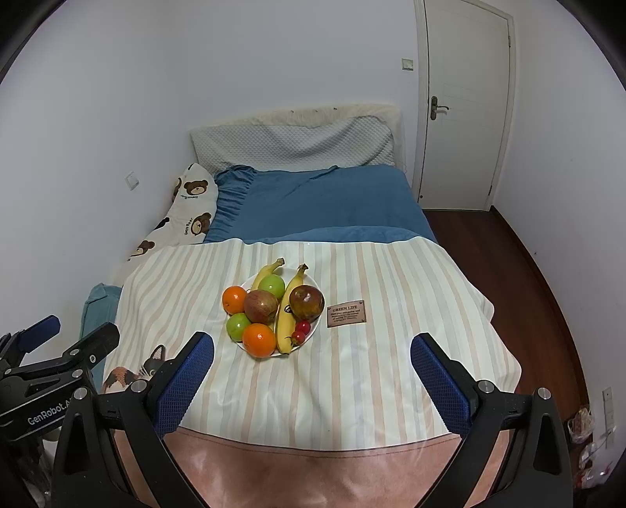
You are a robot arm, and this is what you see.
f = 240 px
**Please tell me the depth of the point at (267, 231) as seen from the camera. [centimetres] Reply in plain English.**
The range from the camera to the point at (267, 231) is 111.4 centimetres.

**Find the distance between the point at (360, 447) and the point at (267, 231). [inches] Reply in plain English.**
The direct distance between the point at (360, 447) and the point at (267, 231) works out to 38.8 inches.

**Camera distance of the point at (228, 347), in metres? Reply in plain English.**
Measured from the camera, the point at (228, 347) is 0.410 metres away.

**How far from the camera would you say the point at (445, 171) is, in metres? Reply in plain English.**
Relative to the camera, the point at (445, 171) sits at a depth of 1.487 metres.

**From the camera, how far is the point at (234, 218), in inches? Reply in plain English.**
The depth of the point at (234, 218) is 48.1 inches.

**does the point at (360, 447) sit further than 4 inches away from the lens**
Yes

